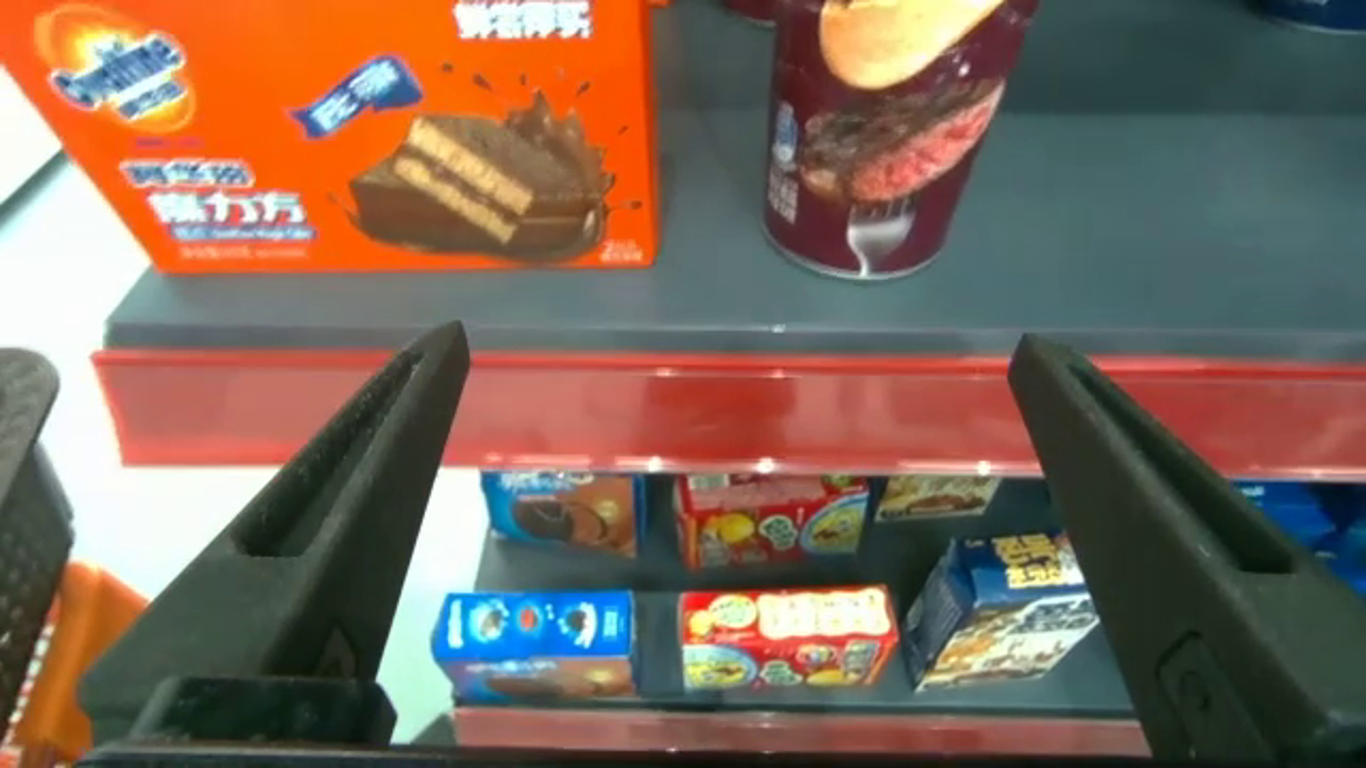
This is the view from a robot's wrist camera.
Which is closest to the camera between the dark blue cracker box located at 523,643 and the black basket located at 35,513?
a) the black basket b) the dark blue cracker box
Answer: a) the black basket
